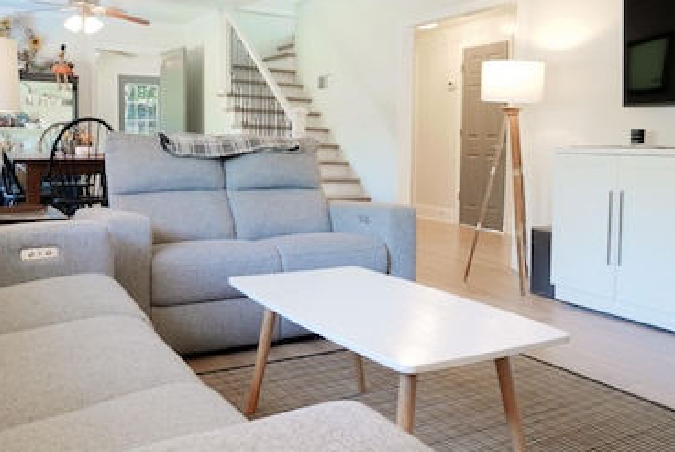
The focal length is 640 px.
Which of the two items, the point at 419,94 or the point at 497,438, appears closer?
the point at 497,438

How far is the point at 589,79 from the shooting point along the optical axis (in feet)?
13.3

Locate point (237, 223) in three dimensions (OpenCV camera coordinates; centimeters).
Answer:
(-50, -2, 323)

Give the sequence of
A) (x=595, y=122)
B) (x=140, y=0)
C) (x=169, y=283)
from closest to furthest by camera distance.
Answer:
(x=169, y=283)
(x=595, y=122)
(x=140, y=0)

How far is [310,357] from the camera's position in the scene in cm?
280

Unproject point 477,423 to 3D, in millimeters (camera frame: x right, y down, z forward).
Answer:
(460, 640, 2133)

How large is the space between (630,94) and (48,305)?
3.34 meters

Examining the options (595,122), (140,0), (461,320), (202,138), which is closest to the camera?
(461,320)

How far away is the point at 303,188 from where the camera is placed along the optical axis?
3515 millimetres

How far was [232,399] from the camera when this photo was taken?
233 centimetres

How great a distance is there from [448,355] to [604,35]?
321cm

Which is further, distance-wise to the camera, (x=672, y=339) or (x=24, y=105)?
(x=24, y=105)

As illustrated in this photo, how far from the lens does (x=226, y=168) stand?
3.38 metres

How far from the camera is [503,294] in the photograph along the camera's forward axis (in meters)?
3.92

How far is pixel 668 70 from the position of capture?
3500mm

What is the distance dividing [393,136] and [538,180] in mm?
1836

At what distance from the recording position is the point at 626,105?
3792mm

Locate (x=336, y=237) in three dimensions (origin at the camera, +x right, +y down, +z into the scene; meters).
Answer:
(0.00, 0.05, 3.14)

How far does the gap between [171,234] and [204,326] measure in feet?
1.73

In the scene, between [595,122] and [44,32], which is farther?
[44,32]

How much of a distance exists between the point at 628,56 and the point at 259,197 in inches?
92.1

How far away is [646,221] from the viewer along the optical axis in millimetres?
3215

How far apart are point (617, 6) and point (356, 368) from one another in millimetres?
2894
